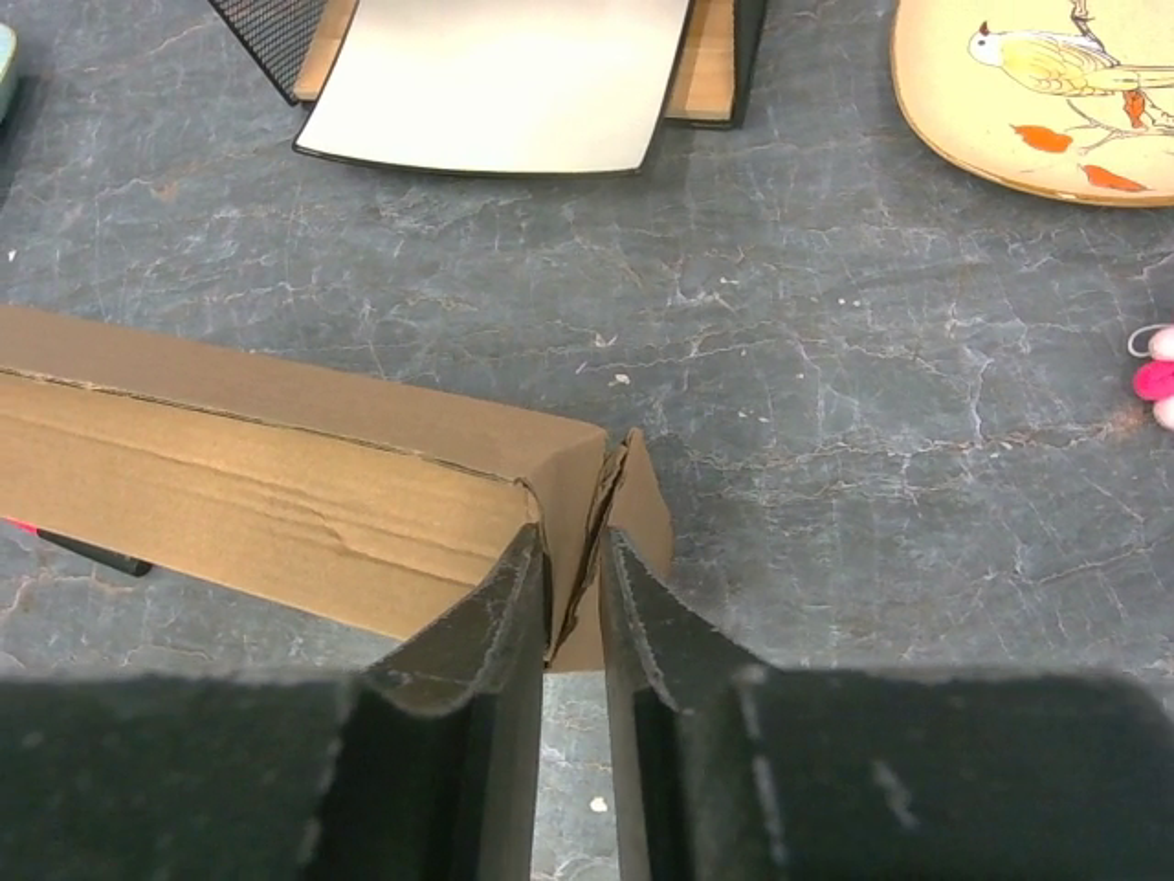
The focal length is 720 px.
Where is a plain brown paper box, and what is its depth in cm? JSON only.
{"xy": [343, 496], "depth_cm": 17.8}
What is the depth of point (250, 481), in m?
0.185
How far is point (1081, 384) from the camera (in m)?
0.324
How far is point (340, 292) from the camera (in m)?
0.428
